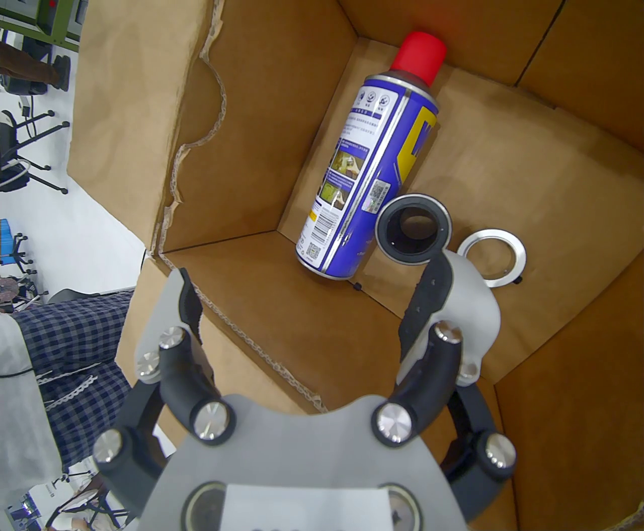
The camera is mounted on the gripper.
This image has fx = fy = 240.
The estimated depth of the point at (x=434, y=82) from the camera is 192mm.
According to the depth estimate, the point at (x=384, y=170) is 173mm from the camera.
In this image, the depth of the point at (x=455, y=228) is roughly 209mm.
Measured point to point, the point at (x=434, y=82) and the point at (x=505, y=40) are 72mm apart.
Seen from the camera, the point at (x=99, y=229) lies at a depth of 1786mm.
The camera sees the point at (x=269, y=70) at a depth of 163mm.
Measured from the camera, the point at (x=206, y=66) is 132mm away.
